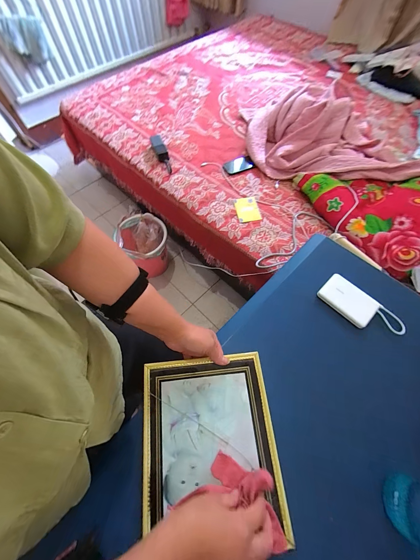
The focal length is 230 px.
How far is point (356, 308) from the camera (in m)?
0.453
